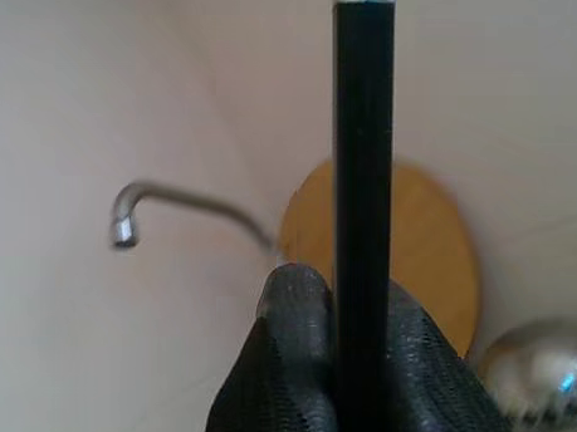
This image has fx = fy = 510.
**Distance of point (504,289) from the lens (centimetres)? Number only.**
48.0

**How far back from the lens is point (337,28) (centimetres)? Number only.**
6.2

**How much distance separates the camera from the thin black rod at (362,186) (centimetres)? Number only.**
6.1

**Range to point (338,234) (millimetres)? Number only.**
62

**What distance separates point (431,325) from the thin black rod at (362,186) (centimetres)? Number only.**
2.5

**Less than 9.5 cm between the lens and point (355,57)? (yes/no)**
yes

